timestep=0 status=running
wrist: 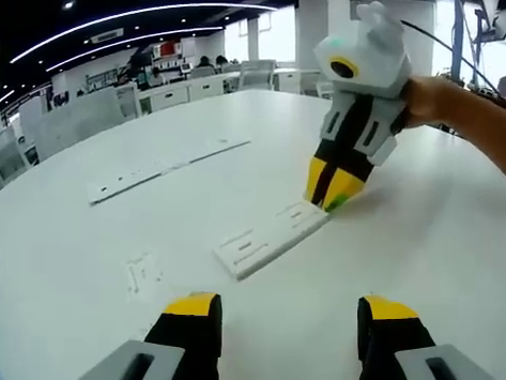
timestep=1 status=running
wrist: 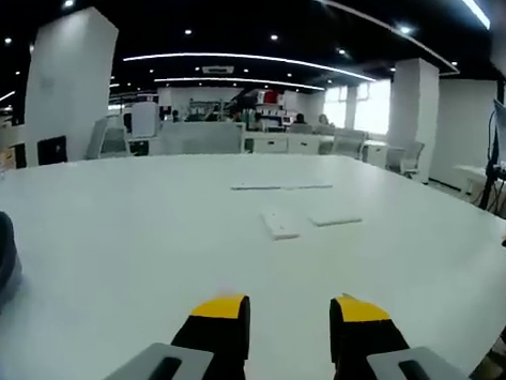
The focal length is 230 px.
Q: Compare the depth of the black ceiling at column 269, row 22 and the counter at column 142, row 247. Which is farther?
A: the black ceiling
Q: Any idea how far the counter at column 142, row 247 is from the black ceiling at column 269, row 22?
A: about 4.308 meters
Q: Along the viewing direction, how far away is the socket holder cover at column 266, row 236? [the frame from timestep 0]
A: about 0.201 meters
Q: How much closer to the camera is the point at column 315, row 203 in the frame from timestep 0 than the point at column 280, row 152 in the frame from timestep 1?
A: 2.375 meters
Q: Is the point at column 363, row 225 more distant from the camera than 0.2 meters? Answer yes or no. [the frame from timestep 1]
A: yes
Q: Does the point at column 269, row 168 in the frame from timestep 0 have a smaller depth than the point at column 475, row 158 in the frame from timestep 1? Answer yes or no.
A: yes
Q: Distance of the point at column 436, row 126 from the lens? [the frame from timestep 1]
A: about 3.355 meters
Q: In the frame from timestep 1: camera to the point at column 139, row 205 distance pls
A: about 0.455 meters
